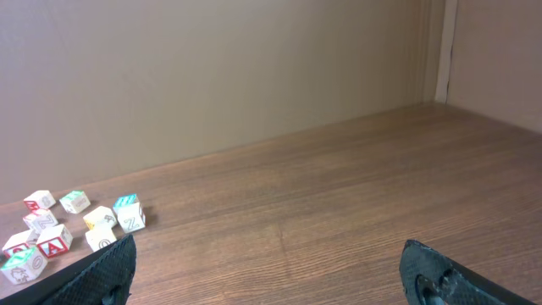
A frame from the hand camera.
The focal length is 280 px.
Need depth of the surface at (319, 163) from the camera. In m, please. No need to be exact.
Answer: about 0.51 meters
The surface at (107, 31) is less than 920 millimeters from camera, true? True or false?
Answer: true
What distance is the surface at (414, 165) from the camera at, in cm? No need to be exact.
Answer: about 45 centimeters
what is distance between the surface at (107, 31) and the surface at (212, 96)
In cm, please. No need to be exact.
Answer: about 22 centimeters
